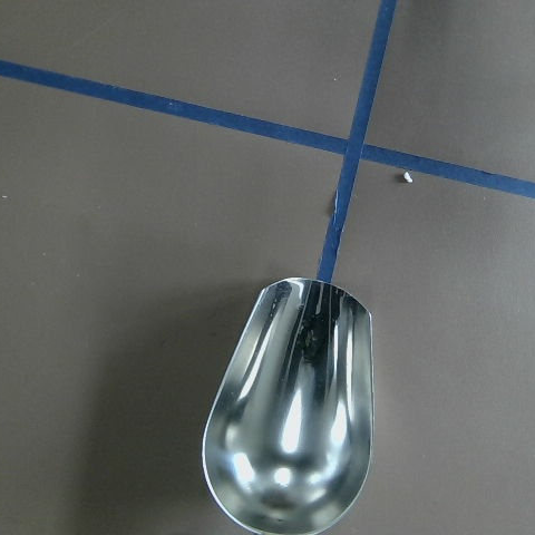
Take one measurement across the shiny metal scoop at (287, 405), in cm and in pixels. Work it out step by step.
Physical size ~ 9.7 cm
Edge pixels: (214, 402), (373, 410)
Apparent size = sqrt((373 - 214)**2 + (410 - 402)**2) = 159 px
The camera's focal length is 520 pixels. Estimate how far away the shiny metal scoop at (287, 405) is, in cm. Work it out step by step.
Distance = focal length * physical size / apparent size = 520 * 9.7 / 159 = 31.7 cm
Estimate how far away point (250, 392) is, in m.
0.313
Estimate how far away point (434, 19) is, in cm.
34.3
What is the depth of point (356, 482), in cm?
30.6
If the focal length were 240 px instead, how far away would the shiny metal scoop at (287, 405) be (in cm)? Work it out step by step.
Distance = focal length * physical size / apparent size = 240 * 9.7 / 159 = 14.6 cm
